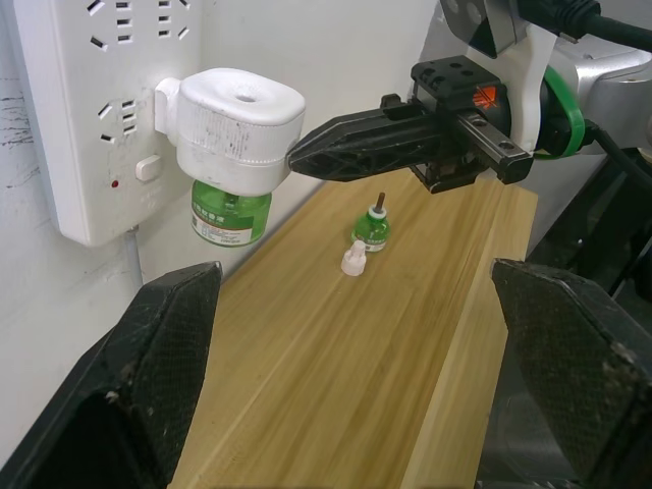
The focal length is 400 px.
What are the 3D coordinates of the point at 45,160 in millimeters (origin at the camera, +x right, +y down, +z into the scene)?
(-124, -38, 179)

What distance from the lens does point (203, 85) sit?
0.624 ft

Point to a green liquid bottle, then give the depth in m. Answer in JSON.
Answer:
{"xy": [229, 213], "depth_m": 0.213}

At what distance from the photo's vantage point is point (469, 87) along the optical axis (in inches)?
7.50

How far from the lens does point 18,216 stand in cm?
19.4

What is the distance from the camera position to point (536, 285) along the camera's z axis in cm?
8.3

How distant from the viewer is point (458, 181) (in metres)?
0.23

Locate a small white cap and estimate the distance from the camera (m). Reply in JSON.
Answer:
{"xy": [354, 260], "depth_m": 0.460}

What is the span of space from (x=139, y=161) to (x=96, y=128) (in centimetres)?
3.3

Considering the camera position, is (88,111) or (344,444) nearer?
(88,111)

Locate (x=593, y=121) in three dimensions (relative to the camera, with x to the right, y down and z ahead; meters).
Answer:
(0.151, -0.068, 0.220)

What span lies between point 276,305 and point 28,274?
0.24 m

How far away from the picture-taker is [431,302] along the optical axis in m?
0.46

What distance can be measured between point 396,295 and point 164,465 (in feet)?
1.32

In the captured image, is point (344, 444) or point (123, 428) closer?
point (123, 428)

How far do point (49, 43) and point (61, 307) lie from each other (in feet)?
0.53

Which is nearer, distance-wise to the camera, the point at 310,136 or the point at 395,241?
the point at 310,136

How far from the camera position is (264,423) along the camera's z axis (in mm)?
333

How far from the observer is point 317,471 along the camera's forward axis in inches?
12.29
